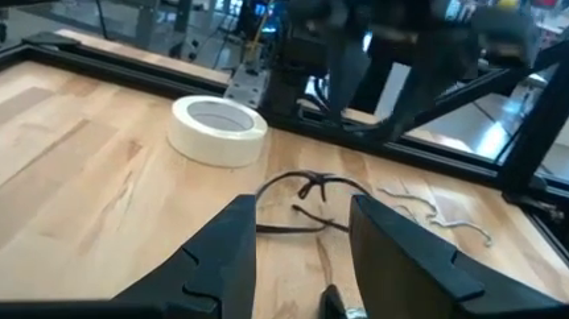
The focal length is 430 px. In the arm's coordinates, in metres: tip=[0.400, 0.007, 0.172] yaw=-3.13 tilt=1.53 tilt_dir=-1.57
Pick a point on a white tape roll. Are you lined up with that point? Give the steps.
White tape roll: at (218, 127)
Going straight down, the gripper lands: below the image
Error right in the image ≈ -0.040 m
Error up in the image ≈ 0.388 m
Image right, in the arm's axes = (cos(yaw), sin(yaw)) = (cos(-3.13), sin(-3.13)) = (-1.000, -0.012)
Image up, in the arm's axes = (-sin(yaw), cos(yaw)) = (0.012, -1.000)
Move = error right · image right + error up · image up = -0.040 · (-1.000, -0.012) + 0.388 · (0.012, -1.000) = (0.045, -0.388) m
New position = tip + move = (0.400, 0.007) + (0.045, -0.388) = (0.445, -0.381) m
Distance to move = √(0.045² + (-0.388)²) = 0.391 m
Lined up (within 0.02 m)? 0.391 ≥ 0.02, so no
